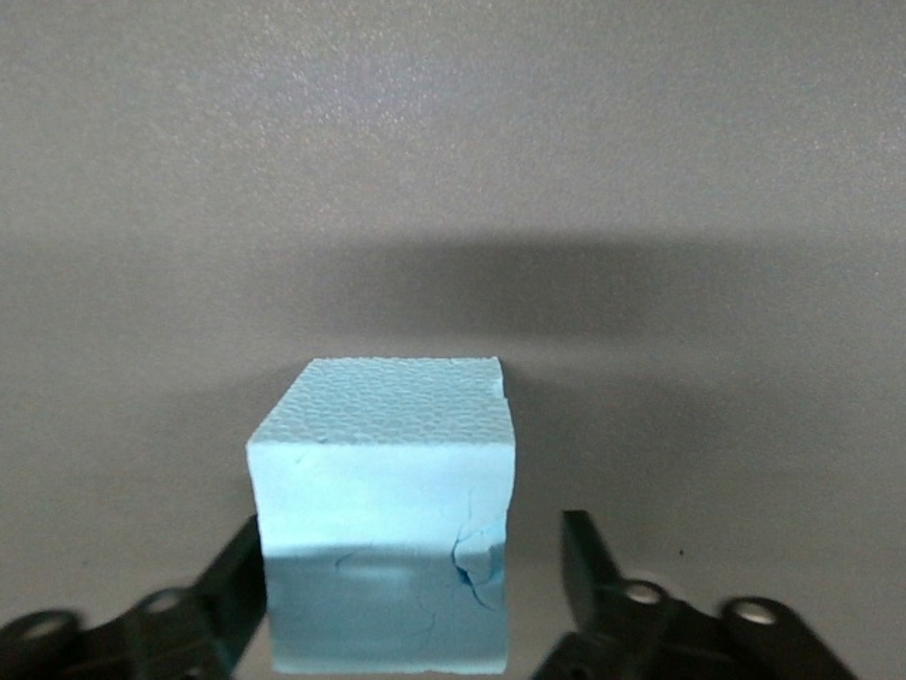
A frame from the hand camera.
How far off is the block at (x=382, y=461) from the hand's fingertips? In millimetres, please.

From the end effector fingertips to the block at (x=382, y=461) it is 65 millimetres.

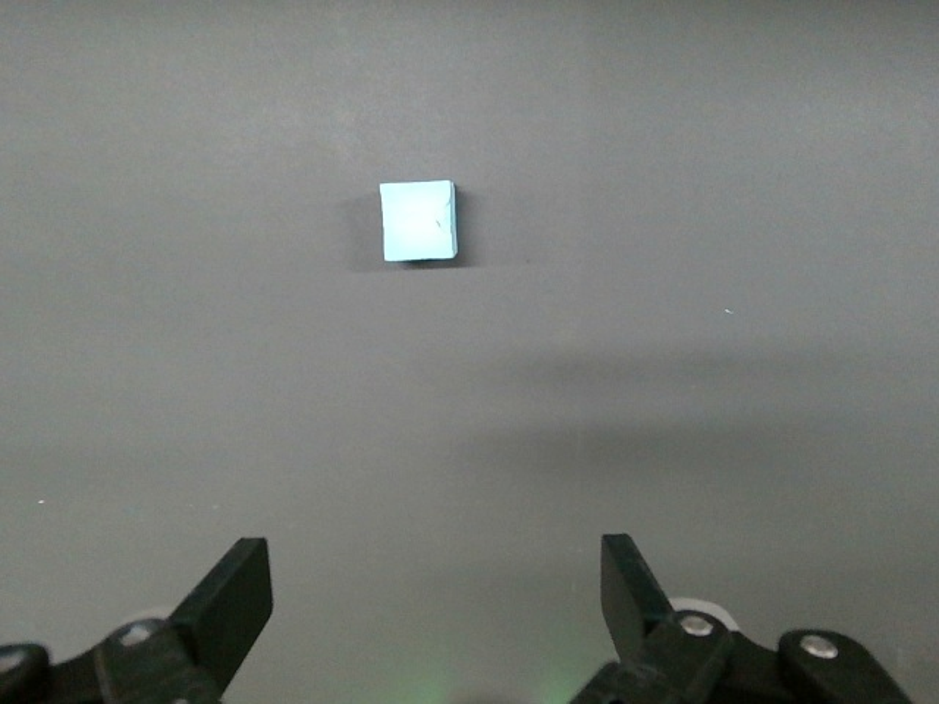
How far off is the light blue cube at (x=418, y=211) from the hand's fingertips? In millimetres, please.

From the end effector fingertips to the light blue cube at (x=418, y=211) it is 348 millimetres.

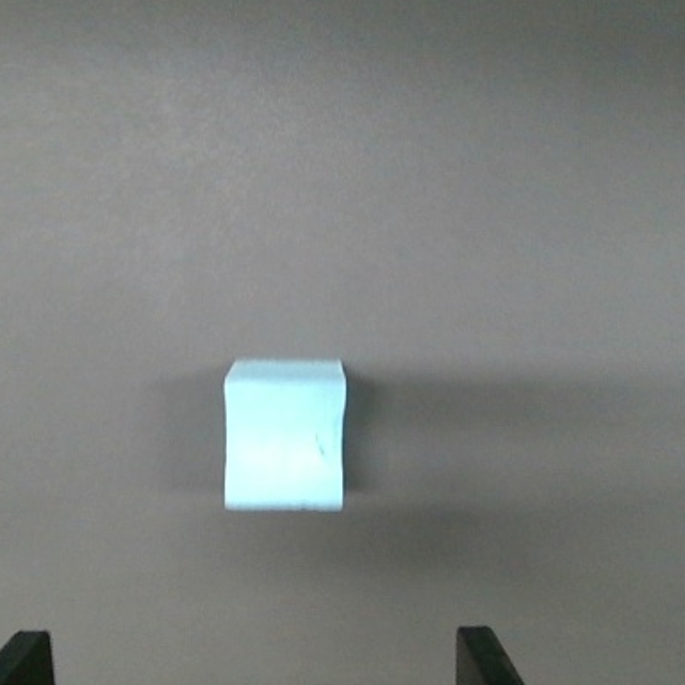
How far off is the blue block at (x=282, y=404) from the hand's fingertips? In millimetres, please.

From the end effector fingertips to the blue block at (x=282, y=404) it is 173 millimetres.

